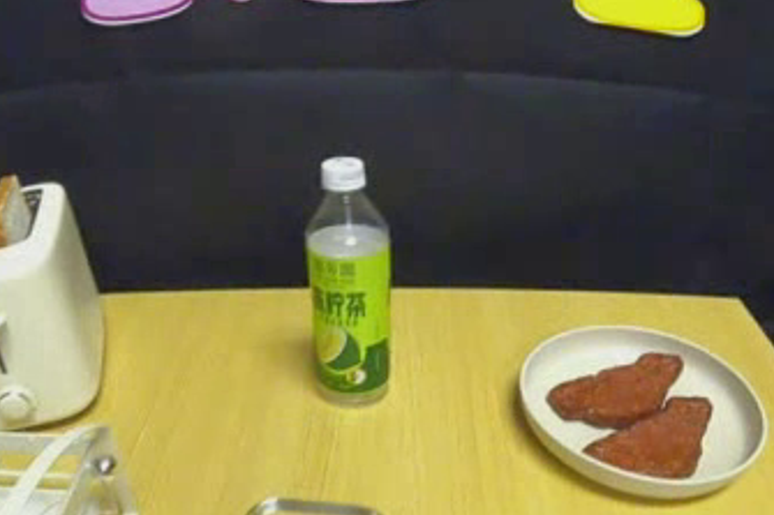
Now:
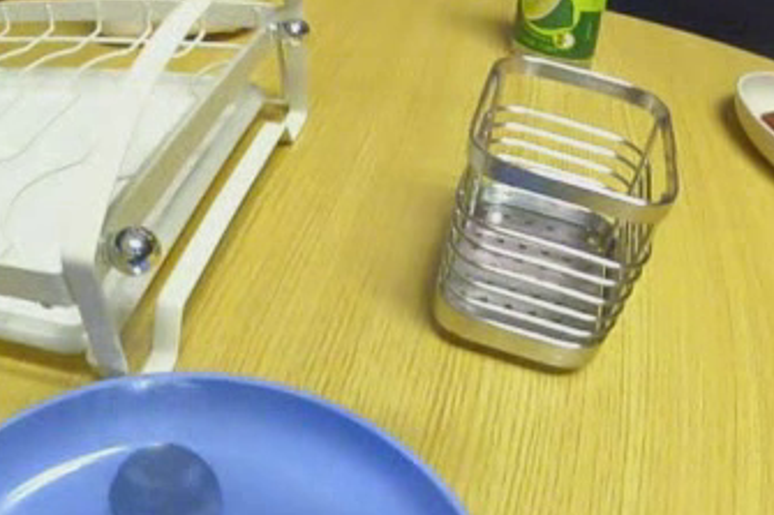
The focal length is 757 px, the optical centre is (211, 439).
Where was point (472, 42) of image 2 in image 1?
[284, 381]
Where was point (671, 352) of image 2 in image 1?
out of view
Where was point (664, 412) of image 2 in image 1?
out of view
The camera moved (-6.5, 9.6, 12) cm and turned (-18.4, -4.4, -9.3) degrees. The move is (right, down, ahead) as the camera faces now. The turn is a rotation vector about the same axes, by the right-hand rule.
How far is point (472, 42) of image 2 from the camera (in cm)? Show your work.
Same point in image 1: (284, 381)
Lens distortion: too large to triangulate
Depth ≈ 46.5 cm
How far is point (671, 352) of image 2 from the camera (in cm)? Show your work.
Same point in image 1: out of view, so can't triangulate
Depth ≈ 27.8 cm
